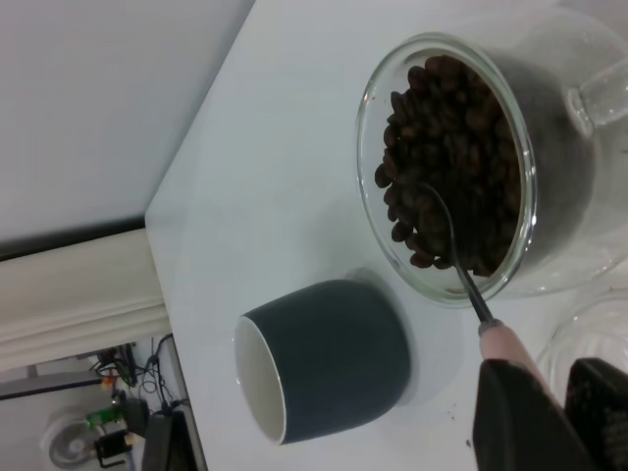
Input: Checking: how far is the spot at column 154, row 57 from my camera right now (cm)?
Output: 51.0 cm
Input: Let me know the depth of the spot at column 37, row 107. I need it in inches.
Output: 21.2 in
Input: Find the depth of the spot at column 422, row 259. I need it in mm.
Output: 217 mm
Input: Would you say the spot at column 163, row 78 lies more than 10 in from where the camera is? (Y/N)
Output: Y
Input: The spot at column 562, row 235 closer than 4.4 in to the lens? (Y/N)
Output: N
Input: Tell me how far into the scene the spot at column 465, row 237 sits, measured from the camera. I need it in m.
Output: 0.201 m
